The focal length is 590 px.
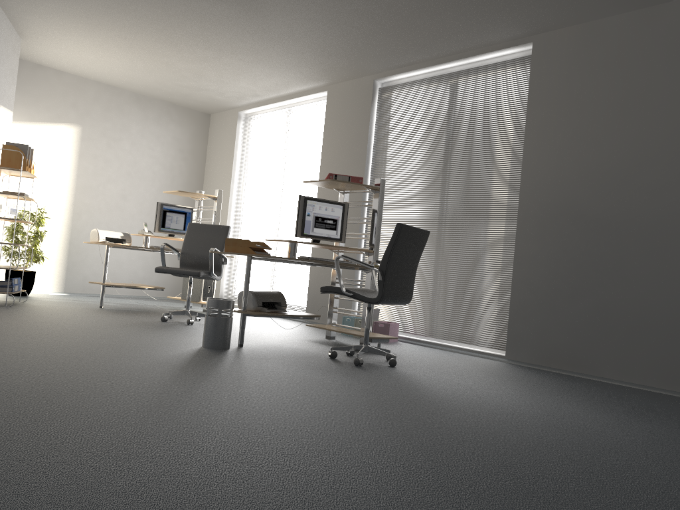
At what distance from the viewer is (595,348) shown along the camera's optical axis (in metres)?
4.73

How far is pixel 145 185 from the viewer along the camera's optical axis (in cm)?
876

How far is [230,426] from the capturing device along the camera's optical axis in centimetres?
234

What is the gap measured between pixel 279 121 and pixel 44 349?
526cm

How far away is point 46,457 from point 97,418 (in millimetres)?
477

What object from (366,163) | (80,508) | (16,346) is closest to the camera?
(80,508)

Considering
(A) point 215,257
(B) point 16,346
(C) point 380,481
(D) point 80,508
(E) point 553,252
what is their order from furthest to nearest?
1. (A) point 215,257
2. (E) point 553,252
3. (B) point 16,346
4. (C) point 380,481
5. (D) point 80,508

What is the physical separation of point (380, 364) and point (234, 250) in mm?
1482

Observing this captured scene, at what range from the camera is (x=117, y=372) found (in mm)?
3172

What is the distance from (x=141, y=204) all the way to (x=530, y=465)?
763 centimetres

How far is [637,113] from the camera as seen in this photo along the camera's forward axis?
15.3 ft

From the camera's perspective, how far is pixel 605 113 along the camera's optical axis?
191 inches

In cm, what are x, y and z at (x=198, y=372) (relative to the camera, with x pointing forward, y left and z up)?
(339, 82, -68)

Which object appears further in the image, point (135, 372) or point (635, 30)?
point (635, 30)

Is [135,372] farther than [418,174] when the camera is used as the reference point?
No

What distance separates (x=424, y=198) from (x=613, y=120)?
2.03 m

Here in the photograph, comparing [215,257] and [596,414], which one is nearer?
[596,414]

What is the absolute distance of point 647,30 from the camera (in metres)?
4.67

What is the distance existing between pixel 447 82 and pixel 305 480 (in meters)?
5.15

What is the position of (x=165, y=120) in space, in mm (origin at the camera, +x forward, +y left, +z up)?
(8935, 2645, 2040)

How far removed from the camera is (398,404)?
305 cm

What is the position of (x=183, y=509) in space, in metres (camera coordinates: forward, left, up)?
(1.53, 0.41, -0.66)

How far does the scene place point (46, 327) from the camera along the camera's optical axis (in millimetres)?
4642
